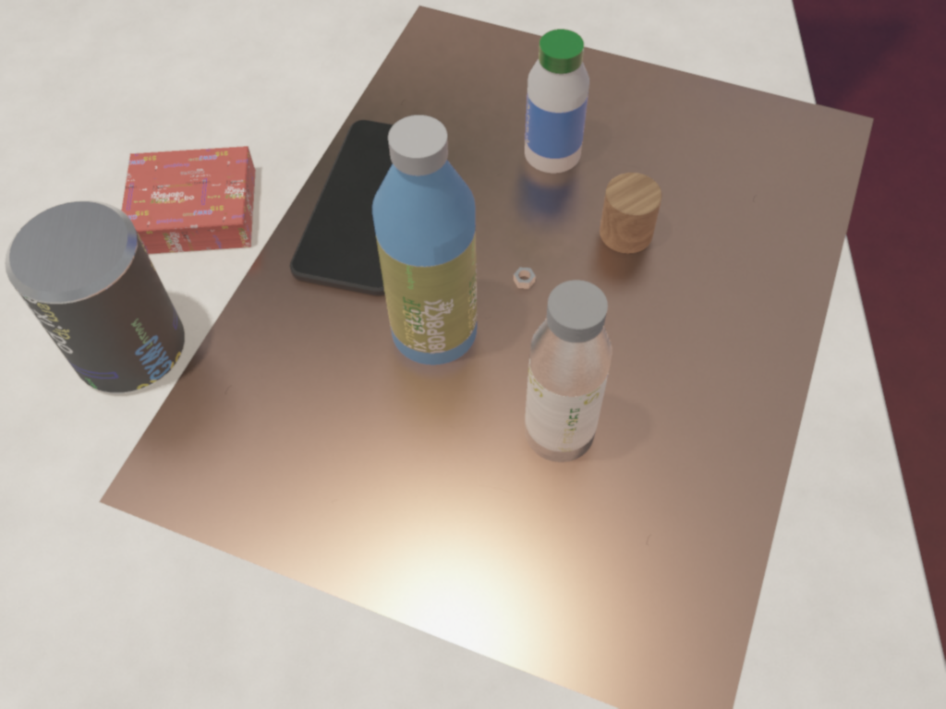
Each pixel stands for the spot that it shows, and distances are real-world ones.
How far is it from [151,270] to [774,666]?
423 mm

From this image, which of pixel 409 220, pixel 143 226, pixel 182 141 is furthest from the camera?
pixel 182 141

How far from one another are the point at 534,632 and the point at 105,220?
340mm

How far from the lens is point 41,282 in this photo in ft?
1.706

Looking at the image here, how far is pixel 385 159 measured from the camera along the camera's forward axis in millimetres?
703

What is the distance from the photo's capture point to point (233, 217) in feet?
2.135

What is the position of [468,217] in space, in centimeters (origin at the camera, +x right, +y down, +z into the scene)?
(-0.2, -7.6, 51.8)

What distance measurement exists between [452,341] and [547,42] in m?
0.212

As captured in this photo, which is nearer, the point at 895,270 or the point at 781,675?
the point at 781,675

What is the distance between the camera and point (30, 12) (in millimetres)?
810

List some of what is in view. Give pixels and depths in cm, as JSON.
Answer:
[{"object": "can", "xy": [97, 294], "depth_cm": 52.2}]

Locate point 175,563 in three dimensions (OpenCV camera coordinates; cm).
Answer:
(-17.3, 12.2, 54.8)

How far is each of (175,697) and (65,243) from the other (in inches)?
10.24

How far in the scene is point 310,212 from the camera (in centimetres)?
68.7

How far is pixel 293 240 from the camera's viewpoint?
674mm

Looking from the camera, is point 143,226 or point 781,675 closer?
point 781,675

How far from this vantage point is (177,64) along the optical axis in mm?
773

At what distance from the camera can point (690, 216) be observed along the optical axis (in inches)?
26.80
